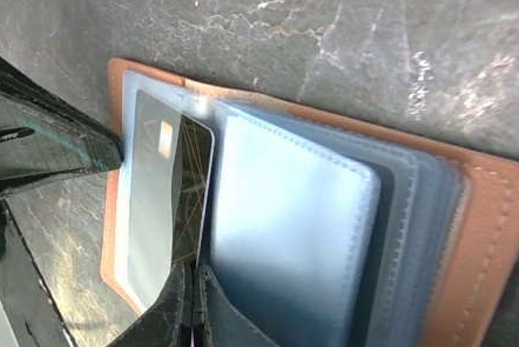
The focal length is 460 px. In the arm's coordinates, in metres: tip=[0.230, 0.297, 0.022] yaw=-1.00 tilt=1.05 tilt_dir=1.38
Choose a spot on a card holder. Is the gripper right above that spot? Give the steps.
Card holder: at (292, 202)
Where the gripper would land: (224, 264)
Offset right in the picture ≈ 0.042 m
Offset up in the picture ≈ 0.031 m
Picture right, in the arm's axes = (cos(yaw), sin(yaw)) = (cos(-1.00), sin(-1.00)) = (0.540, -0.841)
Picture up, in the arm's axes = (-sin(yaw), cos(yaw)) = (0.841, 0.540)
Move = offset right * picture right + offset up * picture up = 0.042 * (0.540, -0.841) + 0.031 * (0.841, 0.540) = (0.049, -0.019) m
New position = tip + move = (0.230, 0.297) + (0.049, -0.019) = (0.279, 0.278) m
Distance to move = sqrt(0.049^2 + (-0.019)^2) = 0.053 m
Lined up (within 0.02 m)? 0.053 >= 0.02, so no
